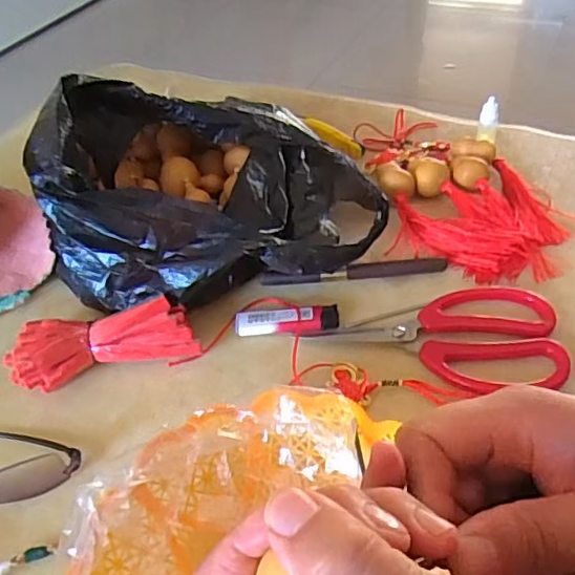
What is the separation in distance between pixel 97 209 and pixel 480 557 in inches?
13.88

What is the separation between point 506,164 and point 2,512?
0.514 meters

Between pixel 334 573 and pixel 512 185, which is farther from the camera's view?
pixel 512 185

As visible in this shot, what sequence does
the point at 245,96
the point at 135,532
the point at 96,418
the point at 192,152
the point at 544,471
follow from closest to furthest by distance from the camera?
the point at 544,471 → the point at 135,532 → the point at 96,418 → the point at 192,152 → the point at 245,96

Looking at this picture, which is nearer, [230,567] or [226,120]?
[230,567]

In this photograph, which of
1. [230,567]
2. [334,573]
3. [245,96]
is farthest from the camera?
[245,96]

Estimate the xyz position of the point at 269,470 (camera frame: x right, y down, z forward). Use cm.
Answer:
(-1.1, 11.2, 36.2)

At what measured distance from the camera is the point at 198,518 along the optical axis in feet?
1.143

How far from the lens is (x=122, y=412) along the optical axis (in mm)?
427

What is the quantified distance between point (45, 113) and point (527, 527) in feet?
1.376

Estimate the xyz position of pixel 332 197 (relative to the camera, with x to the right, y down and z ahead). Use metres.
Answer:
(0.040, -0.081, 0.530)

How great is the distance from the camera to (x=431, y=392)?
41.2cm

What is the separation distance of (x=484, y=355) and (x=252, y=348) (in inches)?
6.73

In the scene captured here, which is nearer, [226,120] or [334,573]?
[334,573]

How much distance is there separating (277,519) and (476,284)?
366 millimetres

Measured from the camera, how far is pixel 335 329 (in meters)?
0.456

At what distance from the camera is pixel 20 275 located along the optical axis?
0.523m

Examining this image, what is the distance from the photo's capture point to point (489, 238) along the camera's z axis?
19.77 inches

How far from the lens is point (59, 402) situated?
439mm

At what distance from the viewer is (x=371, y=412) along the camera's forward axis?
405mm

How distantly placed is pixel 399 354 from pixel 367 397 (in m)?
0.047

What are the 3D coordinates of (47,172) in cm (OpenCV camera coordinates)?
(-17.1, -8.2, 42.1)

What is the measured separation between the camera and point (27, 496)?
0.378 metres
